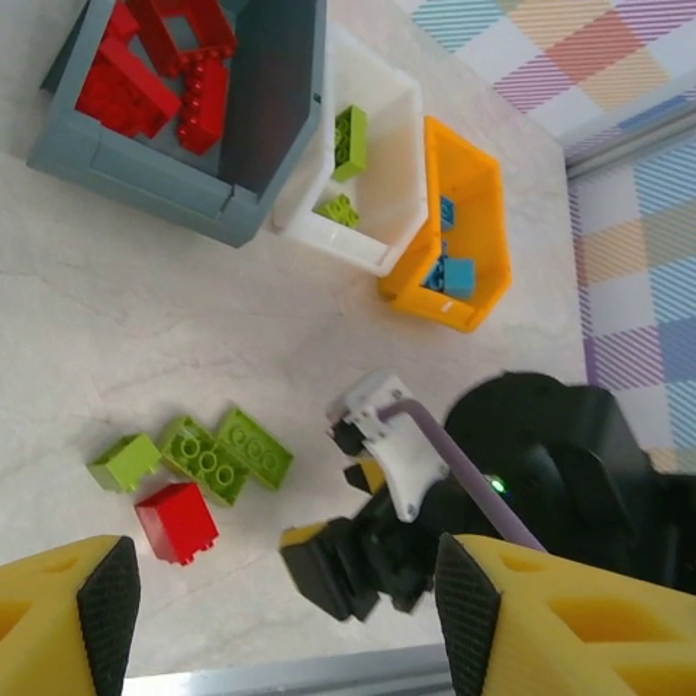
Which side edge of the frame is the red lego at <177, 521> farthest from: left or right?
Right
Stitching this image onto the right end of a panorama, would the grey bin at <219, 195> sit nearer the stitch line than the far edge?
Yes
